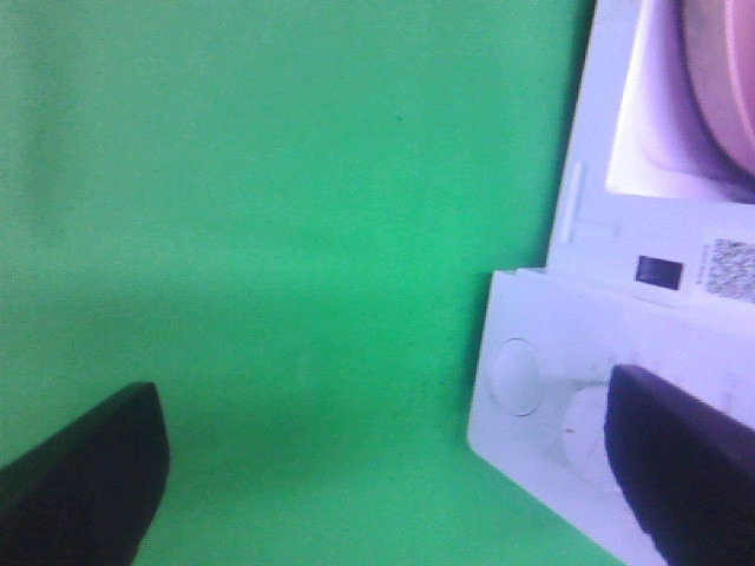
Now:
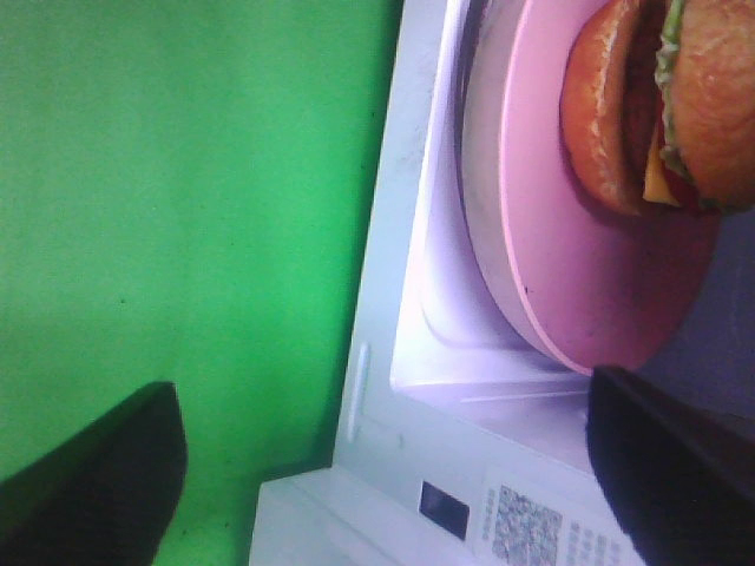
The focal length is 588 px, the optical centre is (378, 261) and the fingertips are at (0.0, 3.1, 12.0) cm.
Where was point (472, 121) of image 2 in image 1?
out of view
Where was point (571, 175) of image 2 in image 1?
out of view
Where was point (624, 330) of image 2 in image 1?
out of view
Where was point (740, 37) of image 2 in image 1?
out of view
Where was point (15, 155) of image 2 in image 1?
out of view
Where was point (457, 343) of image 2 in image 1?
[665, 166]
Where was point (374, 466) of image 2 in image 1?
[591, 257]
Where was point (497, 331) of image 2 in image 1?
[699, 164]
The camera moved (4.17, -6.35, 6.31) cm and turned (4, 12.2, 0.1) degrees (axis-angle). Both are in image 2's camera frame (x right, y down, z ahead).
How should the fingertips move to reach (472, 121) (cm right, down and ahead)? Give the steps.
Same point in image 1: out of view, so can't triangulate
Depth by eye ≈ 21.5 cm
Right of the camera = (x - centre x) × depth / focal length = (472 - 378) × 21.5 / 588 = 3.4 cm
Down from the camera = (y - centre y) × depth / focal length = (121 - 261) × 21.5 / 588 = -5.1 cm
Offset = (right, down, depth) - fingertips = (3.4, -5.1, 21.5) - (0.0, 3.1, 12.0) = (3.4, -8.2, 9.5) cm
Would the fingertips close on that exact spot? no
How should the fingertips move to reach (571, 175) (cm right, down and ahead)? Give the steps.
Same point in image 1: out of view, so can't triangulate
Depth by eye ≈ 28.8 cm
Right of the camera = (x - centre x) × depth / focal length = (571 - 378) × 28.8 / 588 = 9.5 cm
Down from the camera = (y - centre y) × depth / focal length = (175 - 261) × 28.8 / 588 = -4.2 cm
Offset = (right, down, depth) - fingertips = (9.5, -4.2, 28.8) - (0.0, 3.1, 12.0) = (9.5, -7.3, 16.8) cm
Would the fingertips close on that exact spot? no
